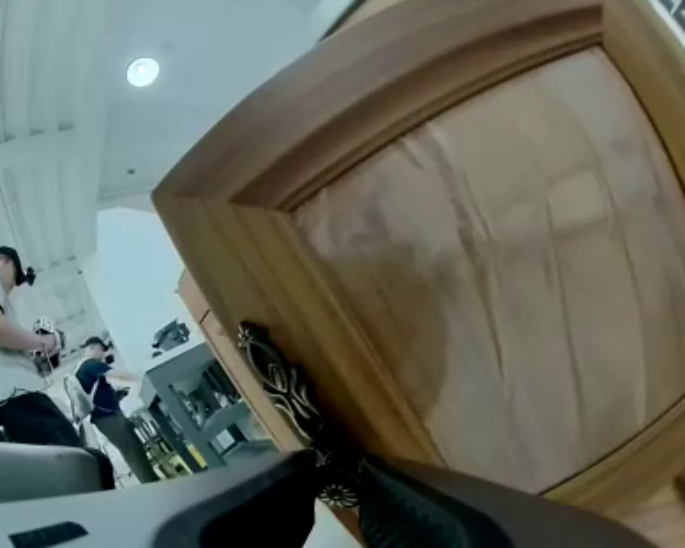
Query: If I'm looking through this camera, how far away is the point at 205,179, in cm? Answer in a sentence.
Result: From the viewpoint of this photo, the point at 205,179 is 13.2 cm away.
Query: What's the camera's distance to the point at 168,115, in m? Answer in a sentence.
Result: In this image, the depth of the point at 168,115 is roughly 4.954 m.
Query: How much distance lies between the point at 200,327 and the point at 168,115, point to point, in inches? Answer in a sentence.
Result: The segment joining the point at 200,327 and the point at 168,115 has a length of 266.8 in.
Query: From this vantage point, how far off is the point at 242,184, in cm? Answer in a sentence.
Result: The camera sees the point at 242,184 at a depth of 14.1 cm.
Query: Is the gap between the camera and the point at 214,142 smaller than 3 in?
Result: No.
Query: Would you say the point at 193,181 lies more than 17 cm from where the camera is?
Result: No.
